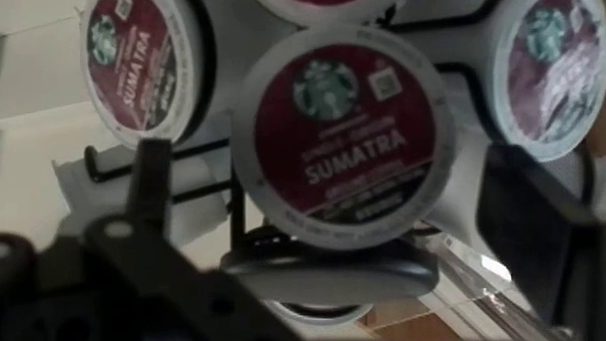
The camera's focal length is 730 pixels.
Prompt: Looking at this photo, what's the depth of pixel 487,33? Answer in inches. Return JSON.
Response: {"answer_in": 7.4}

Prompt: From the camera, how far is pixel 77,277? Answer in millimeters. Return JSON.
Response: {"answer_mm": 113}

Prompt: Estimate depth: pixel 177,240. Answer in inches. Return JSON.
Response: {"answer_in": 9.1}

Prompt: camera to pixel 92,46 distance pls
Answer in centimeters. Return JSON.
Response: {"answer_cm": 20.1}

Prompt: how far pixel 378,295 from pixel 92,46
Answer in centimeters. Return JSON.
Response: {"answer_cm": 11.1}

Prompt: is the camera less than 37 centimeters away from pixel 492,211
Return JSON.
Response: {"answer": true}

